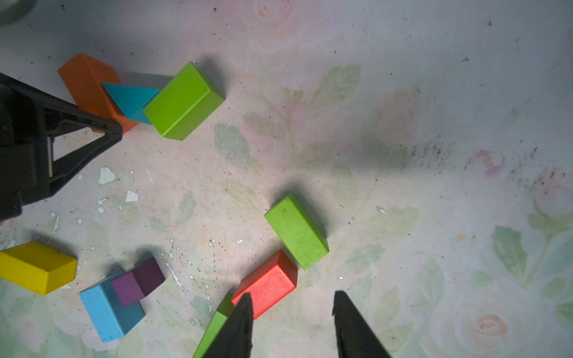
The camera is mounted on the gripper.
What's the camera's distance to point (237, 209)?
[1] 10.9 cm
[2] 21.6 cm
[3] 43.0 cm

2

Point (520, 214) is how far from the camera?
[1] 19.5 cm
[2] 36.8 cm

1

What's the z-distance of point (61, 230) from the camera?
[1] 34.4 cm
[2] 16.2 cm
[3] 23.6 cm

3

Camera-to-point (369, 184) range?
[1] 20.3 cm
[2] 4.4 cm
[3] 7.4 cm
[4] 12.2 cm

1

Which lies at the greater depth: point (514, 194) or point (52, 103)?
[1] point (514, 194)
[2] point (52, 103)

1

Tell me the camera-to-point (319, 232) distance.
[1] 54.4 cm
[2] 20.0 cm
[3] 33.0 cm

2

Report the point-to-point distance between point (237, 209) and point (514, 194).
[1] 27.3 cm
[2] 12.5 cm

1

